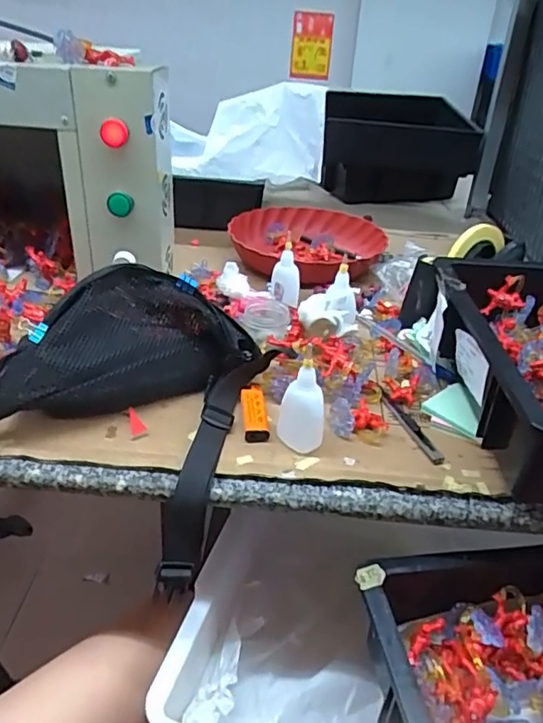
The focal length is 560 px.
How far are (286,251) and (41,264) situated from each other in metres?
0.33

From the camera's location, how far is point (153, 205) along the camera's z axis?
0.68m

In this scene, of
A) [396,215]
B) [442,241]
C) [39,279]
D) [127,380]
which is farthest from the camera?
[396,215]

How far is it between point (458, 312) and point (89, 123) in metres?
0.46

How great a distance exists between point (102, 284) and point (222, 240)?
48.5cm

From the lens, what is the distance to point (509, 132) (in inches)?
39.56

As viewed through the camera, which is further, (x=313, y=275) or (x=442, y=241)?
(x=442, y=241)

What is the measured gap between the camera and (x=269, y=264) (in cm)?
83.9

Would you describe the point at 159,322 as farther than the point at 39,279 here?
No

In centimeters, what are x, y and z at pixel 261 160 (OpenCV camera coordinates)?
(-1.7, -36.6, 102.5)

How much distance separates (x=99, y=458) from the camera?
50.0cm

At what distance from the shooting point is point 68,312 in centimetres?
53.3

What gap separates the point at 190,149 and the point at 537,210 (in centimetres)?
76.4

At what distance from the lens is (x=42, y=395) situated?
500 millimetres

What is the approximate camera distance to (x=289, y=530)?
2.215 feet

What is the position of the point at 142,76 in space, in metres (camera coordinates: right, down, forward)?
(-0.145, -0.321, 0.632)

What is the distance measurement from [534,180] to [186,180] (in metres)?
0.62

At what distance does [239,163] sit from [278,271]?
13.01 inches

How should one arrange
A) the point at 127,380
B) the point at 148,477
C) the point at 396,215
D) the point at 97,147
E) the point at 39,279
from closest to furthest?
the point at 148,477, the point at 127,380, the point at 97,147, the point at 39,279, the point at 396,215

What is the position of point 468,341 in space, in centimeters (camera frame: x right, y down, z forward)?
(19.3, -2.0, 55.4)

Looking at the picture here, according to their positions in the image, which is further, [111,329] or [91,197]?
[91,197]

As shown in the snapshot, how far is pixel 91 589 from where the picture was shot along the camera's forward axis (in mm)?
1261

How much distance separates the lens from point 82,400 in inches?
20.83
